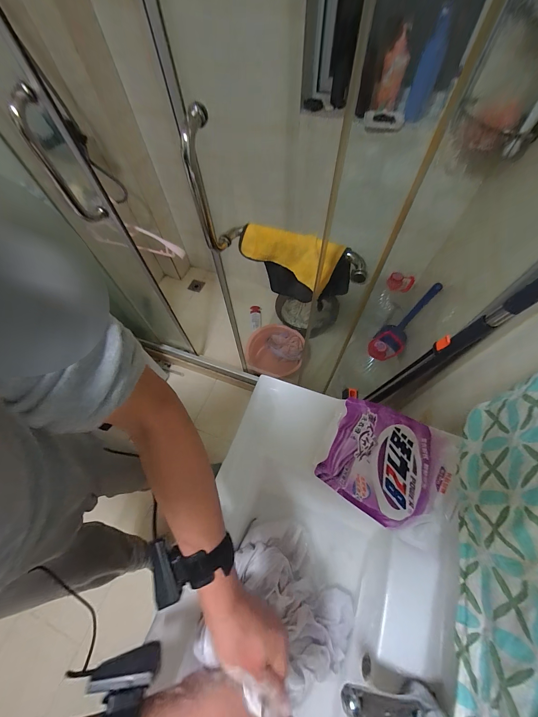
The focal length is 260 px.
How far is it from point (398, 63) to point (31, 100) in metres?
0.953

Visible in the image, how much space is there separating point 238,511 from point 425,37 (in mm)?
1245

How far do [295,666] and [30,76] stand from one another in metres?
1.251

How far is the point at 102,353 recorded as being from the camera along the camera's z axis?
234mm

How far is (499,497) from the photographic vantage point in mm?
231

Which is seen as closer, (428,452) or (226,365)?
(428,452)

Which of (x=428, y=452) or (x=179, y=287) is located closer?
(x=428, y=452)

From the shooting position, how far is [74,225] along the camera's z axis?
3.065 ft

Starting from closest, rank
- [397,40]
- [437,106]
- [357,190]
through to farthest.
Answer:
[397,40], [437,106], [357,190]

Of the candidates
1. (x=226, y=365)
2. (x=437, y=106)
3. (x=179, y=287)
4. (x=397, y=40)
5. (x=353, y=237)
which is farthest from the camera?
(x=179, y=287)

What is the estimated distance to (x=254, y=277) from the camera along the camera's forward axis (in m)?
1.690

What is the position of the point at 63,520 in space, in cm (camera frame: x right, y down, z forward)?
(-35.5, 28.0, 44.9)

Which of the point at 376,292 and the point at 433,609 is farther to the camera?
the point at 376,292

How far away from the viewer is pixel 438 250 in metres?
1.056

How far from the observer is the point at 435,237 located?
3.395 ft

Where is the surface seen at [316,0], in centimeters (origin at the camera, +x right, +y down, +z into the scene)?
(11.0, -83.6, 60.6)

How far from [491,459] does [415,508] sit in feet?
0.959

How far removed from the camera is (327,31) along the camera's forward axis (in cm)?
71.3

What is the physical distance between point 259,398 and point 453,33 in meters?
1.009

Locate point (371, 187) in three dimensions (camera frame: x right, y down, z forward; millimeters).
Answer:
(386, -648, 982)

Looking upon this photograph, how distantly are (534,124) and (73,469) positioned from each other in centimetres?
128.7

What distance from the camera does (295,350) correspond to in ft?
4.821

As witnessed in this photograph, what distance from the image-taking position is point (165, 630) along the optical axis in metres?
0.409
